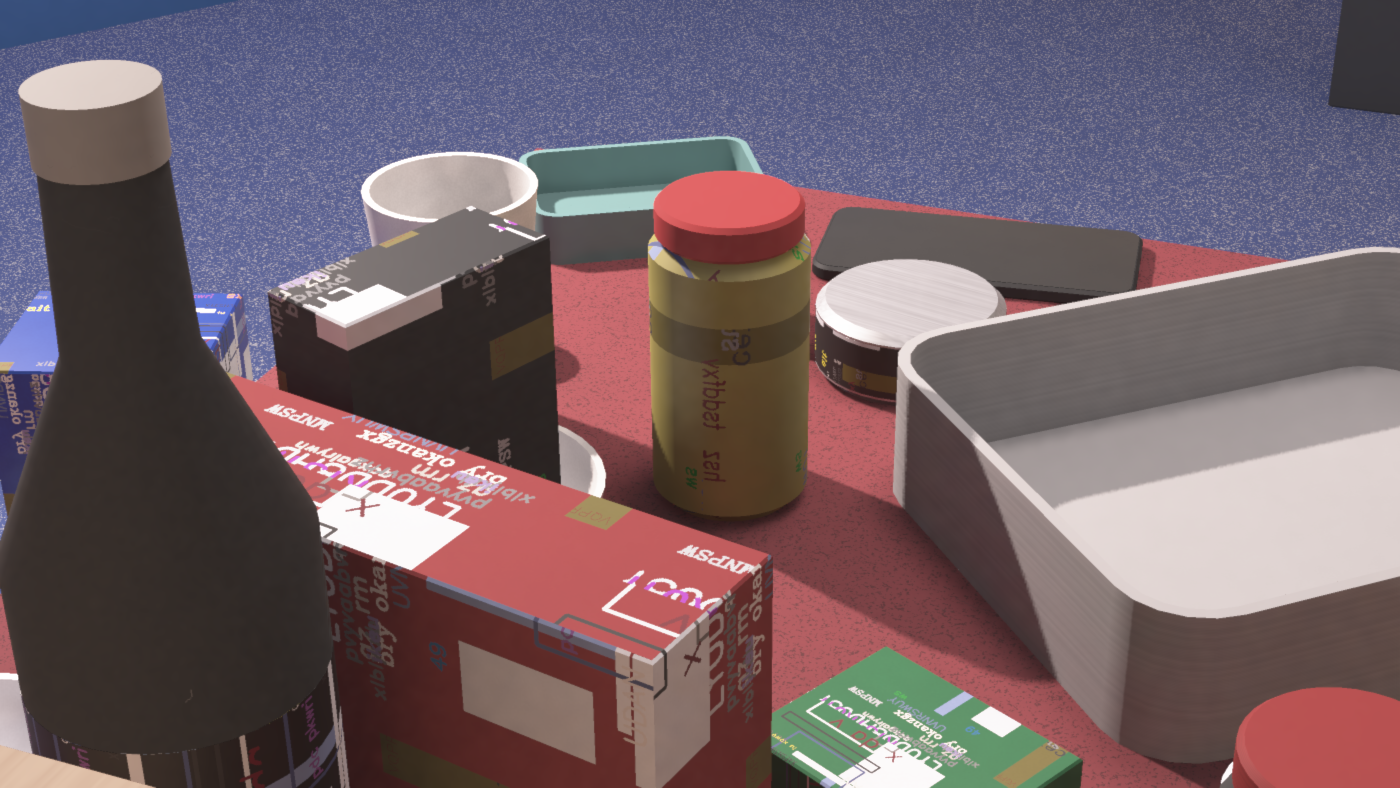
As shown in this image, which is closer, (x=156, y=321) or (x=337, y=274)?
(x=156, y=321)

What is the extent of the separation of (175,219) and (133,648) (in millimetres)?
98

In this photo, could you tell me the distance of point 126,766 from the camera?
511 mm

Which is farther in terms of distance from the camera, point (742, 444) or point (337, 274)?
point (742, 444)

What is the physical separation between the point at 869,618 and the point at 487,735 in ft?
0.88

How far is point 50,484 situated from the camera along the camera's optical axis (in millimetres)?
494

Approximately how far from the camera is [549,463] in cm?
73.6

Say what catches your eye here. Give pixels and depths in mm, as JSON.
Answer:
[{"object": "can", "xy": [890, 317], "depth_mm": 956}, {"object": "bottle", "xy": [154, 491], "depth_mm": 489}]

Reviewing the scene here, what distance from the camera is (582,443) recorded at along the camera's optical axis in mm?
866

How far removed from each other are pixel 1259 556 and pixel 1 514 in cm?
192.3

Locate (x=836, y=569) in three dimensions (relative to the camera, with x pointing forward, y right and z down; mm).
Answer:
(845, 53, 68)

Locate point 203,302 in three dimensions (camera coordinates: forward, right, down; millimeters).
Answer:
(789, -180, -33)

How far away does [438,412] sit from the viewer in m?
0.69

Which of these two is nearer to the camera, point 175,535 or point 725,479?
point 175,535

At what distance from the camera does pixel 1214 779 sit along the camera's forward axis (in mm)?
731

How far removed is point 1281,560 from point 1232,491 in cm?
5.2

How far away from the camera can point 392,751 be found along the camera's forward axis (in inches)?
23.74

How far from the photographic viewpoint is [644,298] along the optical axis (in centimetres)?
105.3
